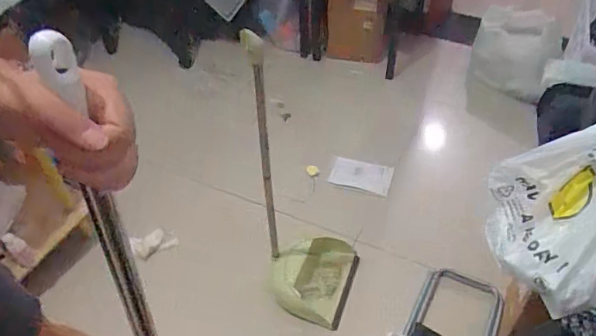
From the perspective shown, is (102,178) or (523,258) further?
(523,258)

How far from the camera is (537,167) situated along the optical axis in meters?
0.667

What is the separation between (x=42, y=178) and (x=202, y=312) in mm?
597

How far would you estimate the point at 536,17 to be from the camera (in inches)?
72.48

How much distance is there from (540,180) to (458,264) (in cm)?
79.4

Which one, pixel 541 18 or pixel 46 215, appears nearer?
pixel 46 215

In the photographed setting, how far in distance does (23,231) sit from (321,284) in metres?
0.827

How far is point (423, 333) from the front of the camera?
1.303 m

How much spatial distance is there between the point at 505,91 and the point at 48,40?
2.056 meters

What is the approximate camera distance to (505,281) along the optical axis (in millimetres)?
1296

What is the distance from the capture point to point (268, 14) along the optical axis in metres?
2.251

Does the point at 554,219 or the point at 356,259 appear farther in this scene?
the point at 356,259

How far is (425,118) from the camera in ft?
7.433

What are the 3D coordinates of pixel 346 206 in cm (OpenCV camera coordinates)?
(17.7, 13.9, 170.0)

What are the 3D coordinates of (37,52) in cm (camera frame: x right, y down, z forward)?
(-15.7, -7.0, 32.0)

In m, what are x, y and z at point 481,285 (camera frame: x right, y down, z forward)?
(0.540, 0.343, 1.346)

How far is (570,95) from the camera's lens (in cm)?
134.0

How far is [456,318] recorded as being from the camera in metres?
1.396

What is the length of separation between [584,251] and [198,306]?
1.210 meters

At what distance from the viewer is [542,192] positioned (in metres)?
0.668

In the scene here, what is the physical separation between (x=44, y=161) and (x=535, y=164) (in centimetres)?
131.9

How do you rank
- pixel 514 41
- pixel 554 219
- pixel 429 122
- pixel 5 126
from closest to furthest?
1. pixel 5 126
2. pixel 554 219
3. pixel 514 41
4. pixel 429 122

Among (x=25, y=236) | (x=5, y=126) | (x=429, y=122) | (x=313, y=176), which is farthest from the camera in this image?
(x=429, y=122)
